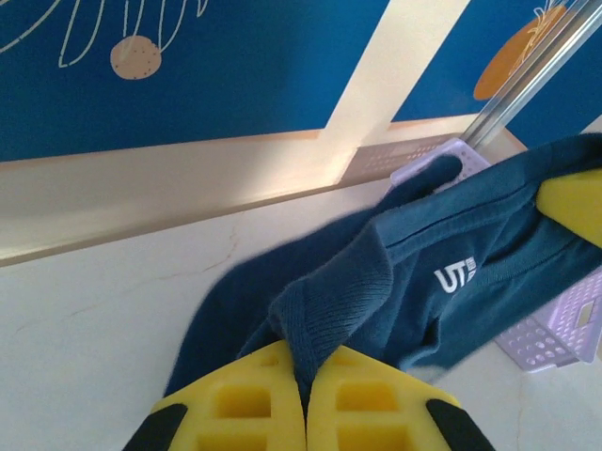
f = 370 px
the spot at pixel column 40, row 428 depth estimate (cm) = 28.9
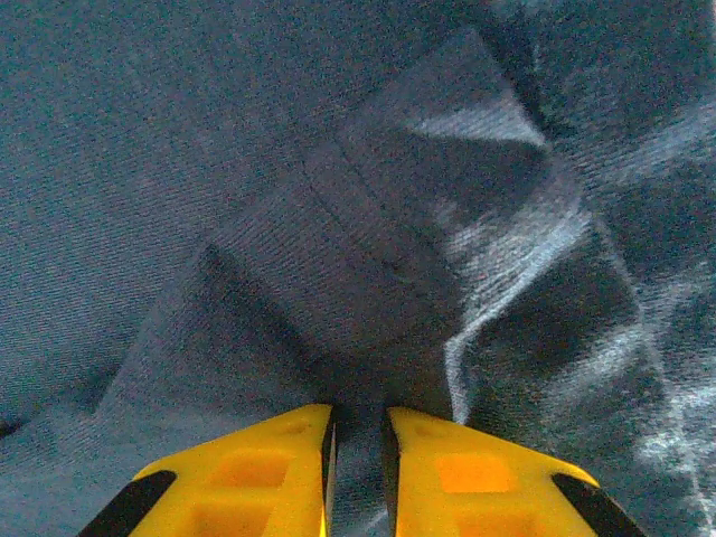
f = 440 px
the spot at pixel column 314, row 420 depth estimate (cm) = 8.1
